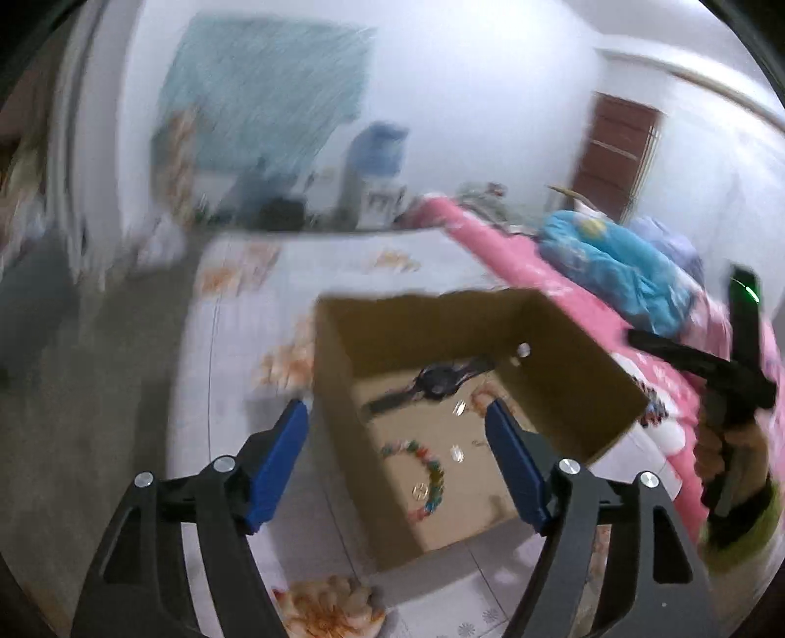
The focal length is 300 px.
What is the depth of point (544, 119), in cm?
196.8
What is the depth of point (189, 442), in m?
0.218
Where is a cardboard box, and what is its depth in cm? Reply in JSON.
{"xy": [568, 393], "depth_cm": 33.9}
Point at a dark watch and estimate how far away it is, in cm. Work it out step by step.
Location: (437, 382)
Opposite edges: (420, 371), (435, 402)
Span in pixels = sqrt((435 - 420)^2 + (402 - 371)^2) = 34 px
Real span: about 3.9 cm
Depth = focal length * real span / span in pixels = 300 * 3.9 / 34 = 34.4 cm
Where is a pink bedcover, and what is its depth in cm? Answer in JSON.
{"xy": [513, 257], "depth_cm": 65.8}
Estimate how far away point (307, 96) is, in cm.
139.8
